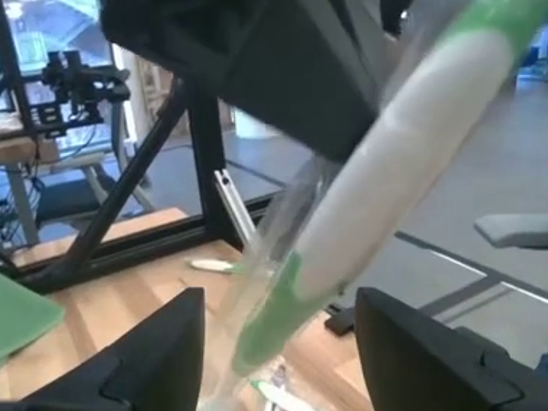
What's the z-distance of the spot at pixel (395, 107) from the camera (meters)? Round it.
0.08 meters
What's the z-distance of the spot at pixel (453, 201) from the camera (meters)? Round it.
3.01 meters
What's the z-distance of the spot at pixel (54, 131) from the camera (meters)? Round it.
1.98 meters
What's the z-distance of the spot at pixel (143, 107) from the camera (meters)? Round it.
3.44 meters
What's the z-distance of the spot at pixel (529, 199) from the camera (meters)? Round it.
2.93 meters
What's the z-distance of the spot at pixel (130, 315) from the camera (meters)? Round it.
0.53 meters
